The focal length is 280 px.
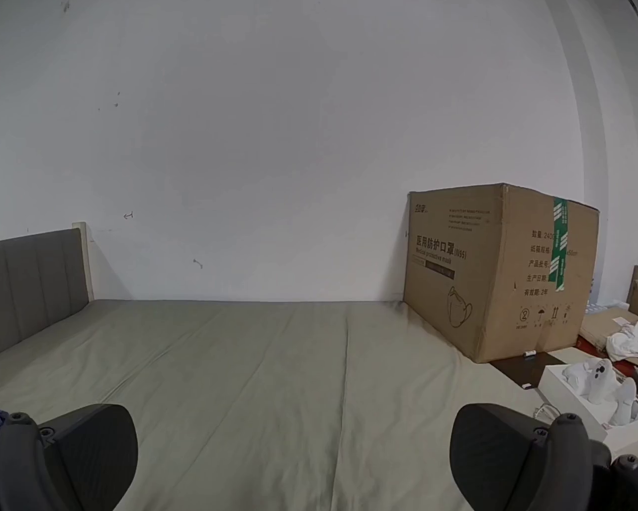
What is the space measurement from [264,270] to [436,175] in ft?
2.917

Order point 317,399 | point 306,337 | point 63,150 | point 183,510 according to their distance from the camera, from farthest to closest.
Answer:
point 63,150 > point 306,337 > point 317,399 > point 183,510

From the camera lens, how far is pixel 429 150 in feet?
3.907

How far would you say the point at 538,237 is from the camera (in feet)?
2.136

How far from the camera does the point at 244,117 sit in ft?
3.521

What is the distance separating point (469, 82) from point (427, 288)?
3.540ft

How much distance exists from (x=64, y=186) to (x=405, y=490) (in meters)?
1.695

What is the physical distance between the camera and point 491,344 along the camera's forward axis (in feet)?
2.257

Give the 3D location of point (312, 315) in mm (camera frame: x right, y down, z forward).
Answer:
(-24, 222, 1038)

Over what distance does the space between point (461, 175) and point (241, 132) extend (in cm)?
101.9

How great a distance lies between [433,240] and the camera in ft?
3.302

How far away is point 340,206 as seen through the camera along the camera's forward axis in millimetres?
1185

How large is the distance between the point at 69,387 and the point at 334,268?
3.446 ft

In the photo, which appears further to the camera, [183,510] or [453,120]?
[453,120]

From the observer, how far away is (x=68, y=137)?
3.124ft

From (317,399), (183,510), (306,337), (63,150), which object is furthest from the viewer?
(63,150)

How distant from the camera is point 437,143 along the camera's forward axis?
3.902 ft

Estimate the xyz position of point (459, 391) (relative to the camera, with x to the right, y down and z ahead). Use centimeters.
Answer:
(33.5, 30.8, 56.2)

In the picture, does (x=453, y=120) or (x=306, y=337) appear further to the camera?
(x=453, y=120)

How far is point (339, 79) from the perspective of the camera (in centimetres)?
109.4

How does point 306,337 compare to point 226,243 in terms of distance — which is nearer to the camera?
point 306,337

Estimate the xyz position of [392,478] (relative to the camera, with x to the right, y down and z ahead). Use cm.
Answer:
(12.1, 33.4, 33.2)

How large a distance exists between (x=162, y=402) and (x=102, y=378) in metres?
0.199
